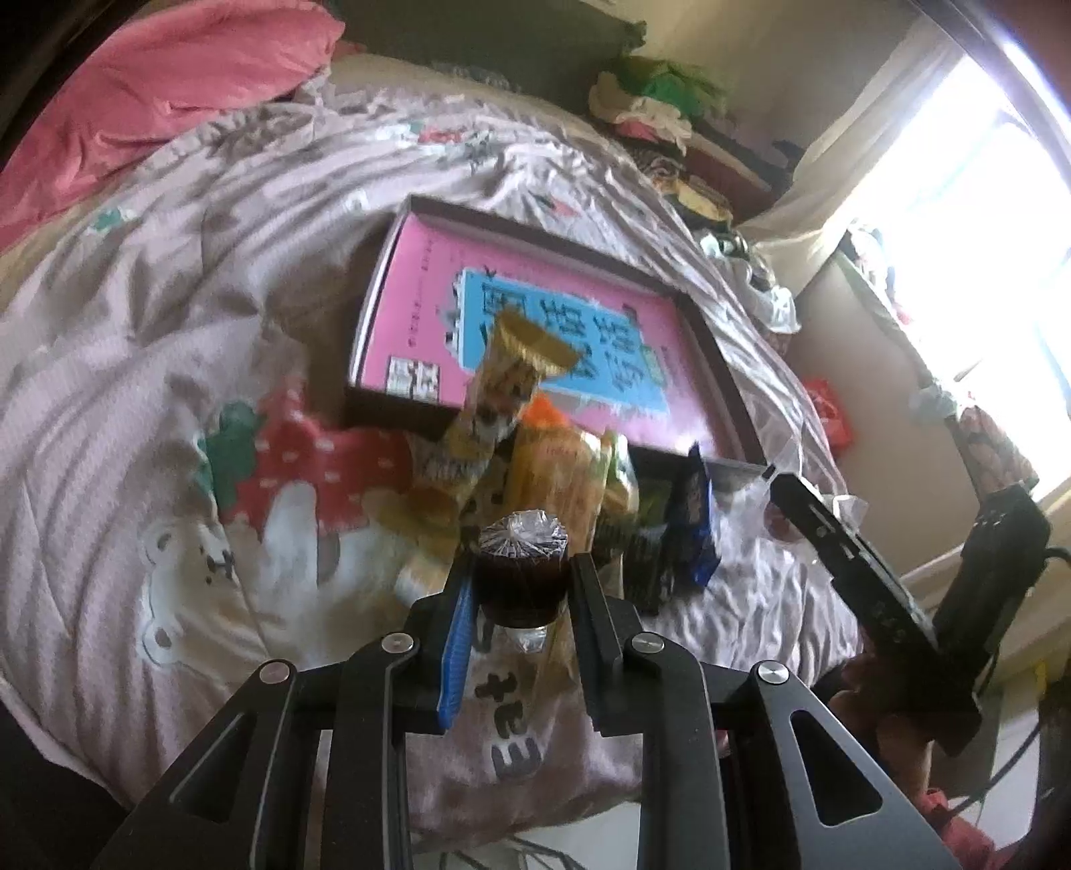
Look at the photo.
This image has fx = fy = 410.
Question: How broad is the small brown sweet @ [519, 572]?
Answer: ~1.0 in

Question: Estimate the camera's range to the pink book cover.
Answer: ~12.4 in

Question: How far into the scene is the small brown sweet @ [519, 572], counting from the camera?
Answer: ~4.3 in

